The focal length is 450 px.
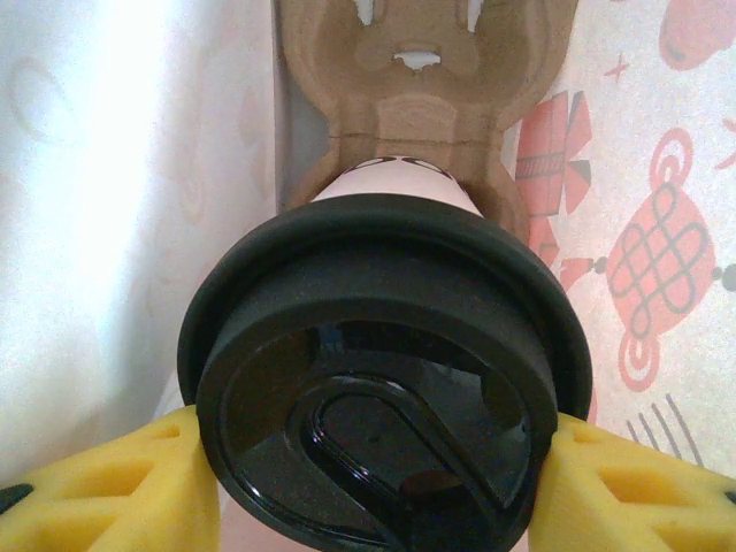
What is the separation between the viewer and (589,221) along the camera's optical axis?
14.0 centimetres

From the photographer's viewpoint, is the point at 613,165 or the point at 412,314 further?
the point at 613,165

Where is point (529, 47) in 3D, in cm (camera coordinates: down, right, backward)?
(-8.2, 5.8, -15.9)

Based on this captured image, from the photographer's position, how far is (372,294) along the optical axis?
0.07 metres

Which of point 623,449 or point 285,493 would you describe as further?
point 285,493

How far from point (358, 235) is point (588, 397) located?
0.06 m

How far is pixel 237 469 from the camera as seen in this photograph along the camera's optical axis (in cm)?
9.1

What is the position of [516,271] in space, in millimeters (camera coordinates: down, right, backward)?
(-1, 27, -81)

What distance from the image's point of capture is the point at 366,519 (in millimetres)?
93

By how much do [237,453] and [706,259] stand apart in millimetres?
105

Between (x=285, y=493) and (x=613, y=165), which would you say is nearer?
(x=285, y=493)

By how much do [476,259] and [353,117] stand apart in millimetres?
116

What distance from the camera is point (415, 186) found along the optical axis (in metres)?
0.12

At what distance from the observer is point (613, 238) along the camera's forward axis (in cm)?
12.6

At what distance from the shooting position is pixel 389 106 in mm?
173

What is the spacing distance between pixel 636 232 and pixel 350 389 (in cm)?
8.8

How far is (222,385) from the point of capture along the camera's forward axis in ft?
0.26

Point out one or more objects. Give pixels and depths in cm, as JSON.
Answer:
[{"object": "takeout coffee", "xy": [385, 380], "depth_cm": 8.0}, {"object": "brown carrier", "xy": [420, 105], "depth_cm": 17.2}]
